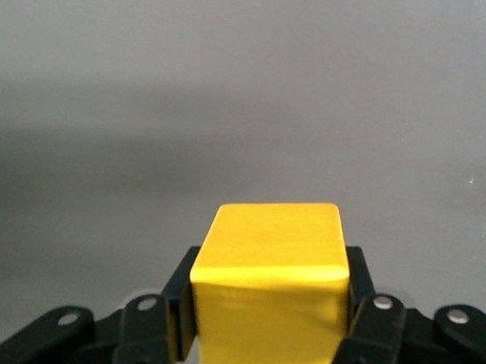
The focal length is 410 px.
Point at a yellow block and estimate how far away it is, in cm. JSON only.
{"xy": [271, 269], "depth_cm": 12.3}
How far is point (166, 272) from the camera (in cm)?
52.0
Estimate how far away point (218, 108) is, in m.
0.451
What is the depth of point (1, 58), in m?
0.443
